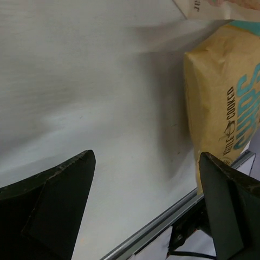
Q1. side-to-side offset of the chip bag near column 233, row 92 from fingertips
Use centimetres. Just the number. Count right as positive.
A1. +8.7

Q2. how far till the fingertips are even with the chip bag near column 233, row 92
Use centimetres. Just the number.
A2. 8.8

